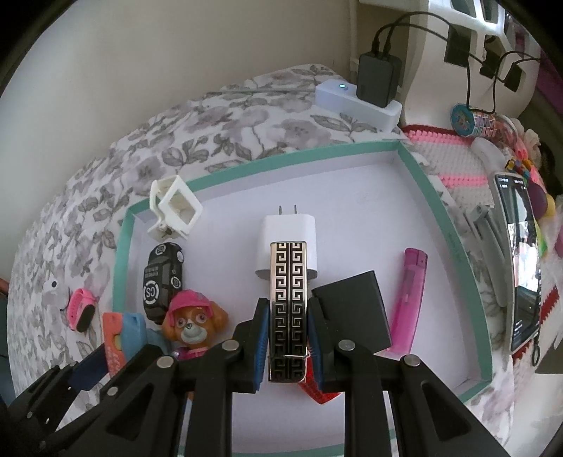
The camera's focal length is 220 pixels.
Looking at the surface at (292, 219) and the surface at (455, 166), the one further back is the surface at (455, 166).
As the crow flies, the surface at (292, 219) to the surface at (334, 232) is 1.7in.
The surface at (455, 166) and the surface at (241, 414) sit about 14.2in from each other.
